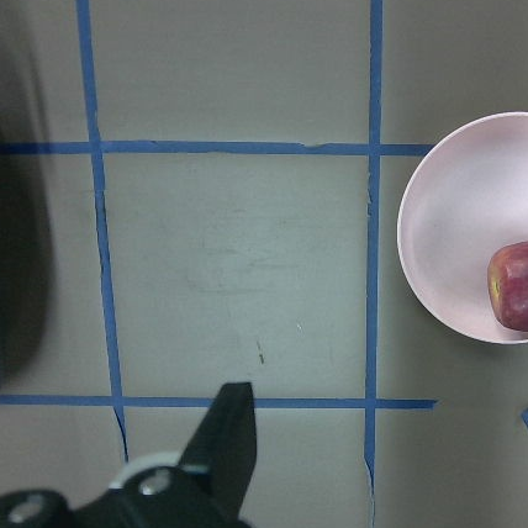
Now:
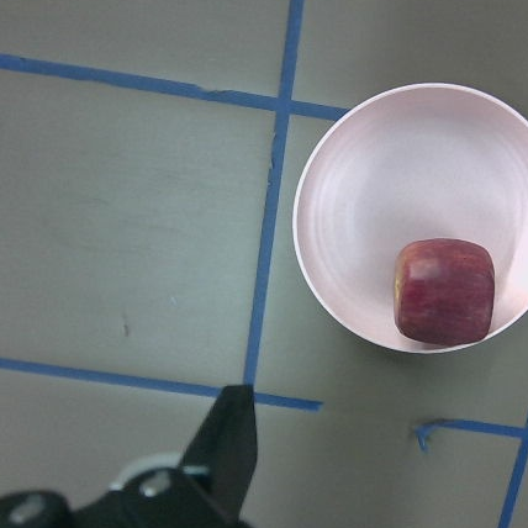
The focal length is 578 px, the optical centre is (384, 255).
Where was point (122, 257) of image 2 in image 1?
[252, 296]
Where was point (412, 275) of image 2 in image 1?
[510, 274]
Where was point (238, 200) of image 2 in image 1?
[345, 234]
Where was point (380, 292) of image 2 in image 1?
[475, 296]
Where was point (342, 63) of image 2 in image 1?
[420, 107]
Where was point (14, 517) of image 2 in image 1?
on the gripper
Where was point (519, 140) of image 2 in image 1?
out of view
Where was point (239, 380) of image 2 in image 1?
[361, 389]
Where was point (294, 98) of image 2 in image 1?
[382, 142]
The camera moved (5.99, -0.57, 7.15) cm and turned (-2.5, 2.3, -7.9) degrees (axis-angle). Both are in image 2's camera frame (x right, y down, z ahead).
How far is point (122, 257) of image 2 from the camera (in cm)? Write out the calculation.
Same point in image 1: (252, 296)
Lens distortion: small
Corrected for the turn = (252, 296) rotated by (2.5, -2.3, 7.9) degrees = (225, 251)
Parallax in x = 225 − 122 = 103 px
Pixels from centre = 225 − 384 = -159 px
Depth = (focal length × move right − pixels from centre × move ahead) / parallax = (578 × 5.99 − (-159) × 7.15) / 103 = (3462.22 − (-1136.85)) / 103 = 4599.07 / 103 = 44.7 cm
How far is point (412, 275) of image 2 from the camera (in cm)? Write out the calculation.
Same point in image 1: (510, 274)
Lens distortion: small
Corrected for the turn = (510, 274) rotated by (2.5, -2.3, 7.9) degrees = (484, 264)
Parallax in x = 484 − 412 = 72 px
Pixels from centre = 484 − 384 = 100 px
Depth = (focal length × move right − pixels from centre × move ahead) / parallax = (578 × 5.99 − 100 × 7.15) / 72 = (3462.22 − 715) / 72 = 2747.22 / 72 = 38.2 cm
